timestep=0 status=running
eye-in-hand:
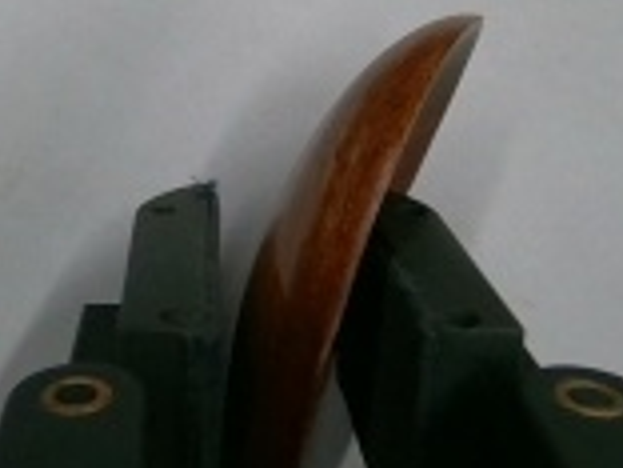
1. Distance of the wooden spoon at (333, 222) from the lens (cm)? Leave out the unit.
8.1
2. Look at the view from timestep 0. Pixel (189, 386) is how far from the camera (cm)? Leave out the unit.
7.2
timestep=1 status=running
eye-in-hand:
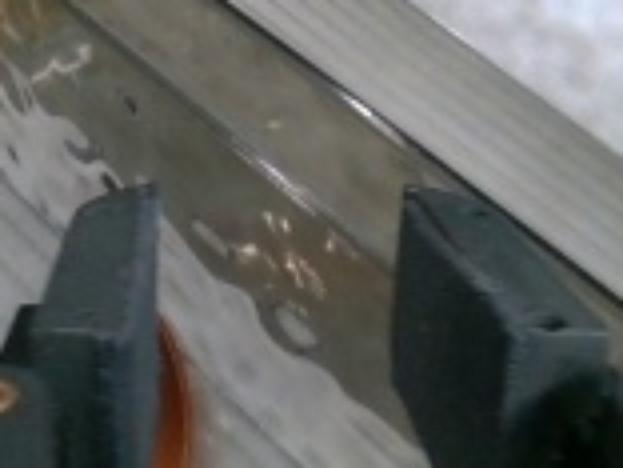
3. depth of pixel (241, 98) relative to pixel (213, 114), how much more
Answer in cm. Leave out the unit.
2.5
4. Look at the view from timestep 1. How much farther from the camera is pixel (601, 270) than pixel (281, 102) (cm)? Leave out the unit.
9.4
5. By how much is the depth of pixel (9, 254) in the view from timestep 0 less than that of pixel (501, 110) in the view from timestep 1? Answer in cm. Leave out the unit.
20.0
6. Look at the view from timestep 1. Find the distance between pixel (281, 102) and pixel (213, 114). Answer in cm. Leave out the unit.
2.4
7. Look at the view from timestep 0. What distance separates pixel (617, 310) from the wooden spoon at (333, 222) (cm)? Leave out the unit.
6.1
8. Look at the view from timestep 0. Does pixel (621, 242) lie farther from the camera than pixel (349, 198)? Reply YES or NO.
YES
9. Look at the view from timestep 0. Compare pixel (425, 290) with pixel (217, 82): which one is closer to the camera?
pixel (425, 290)
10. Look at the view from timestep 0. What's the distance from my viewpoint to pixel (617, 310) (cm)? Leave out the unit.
12.6
